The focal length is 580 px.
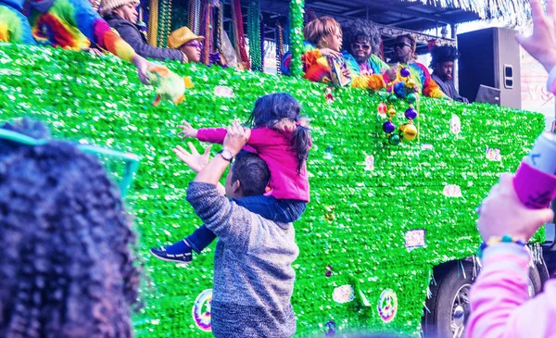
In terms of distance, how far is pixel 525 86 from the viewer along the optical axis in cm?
1658

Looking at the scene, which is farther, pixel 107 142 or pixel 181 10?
pixel 181 10

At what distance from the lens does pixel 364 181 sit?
470 cm

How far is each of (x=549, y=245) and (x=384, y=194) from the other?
10.4ft

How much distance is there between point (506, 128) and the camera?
6082 millimetres

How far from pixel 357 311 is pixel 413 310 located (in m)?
0.73

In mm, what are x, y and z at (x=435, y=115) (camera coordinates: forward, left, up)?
(5309, -1440, 493)

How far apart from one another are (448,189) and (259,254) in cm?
334

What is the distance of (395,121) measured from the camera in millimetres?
4969

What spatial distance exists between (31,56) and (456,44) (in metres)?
6.79

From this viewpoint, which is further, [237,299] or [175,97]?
[175,97]

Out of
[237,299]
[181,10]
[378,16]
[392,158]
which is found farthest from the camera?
[378,16]

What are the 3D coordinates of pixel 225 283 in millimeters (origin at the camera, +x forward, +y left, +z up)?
(2557, 231, -507)

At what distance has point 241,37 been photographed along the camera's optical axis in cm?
647

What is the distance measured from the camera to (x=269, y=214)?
2.75 meters

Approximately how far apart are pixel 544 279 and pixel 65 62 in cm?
566

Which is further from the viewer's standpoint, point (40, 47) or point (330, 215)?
point (330, 215)

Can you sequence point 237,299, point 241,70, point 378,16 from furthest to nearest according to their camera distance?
1. point 378,16
2. point 241,70
3. point 237,299

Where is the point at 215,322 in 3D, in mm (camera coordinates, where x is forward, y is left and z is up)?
(2572, 278, -683)

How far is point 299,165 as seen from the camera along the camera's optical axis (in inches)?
118

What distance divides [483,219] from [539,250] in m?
5.77

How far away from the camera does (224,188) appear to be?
308 centimetres

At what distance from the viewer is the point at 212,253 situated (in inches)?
146
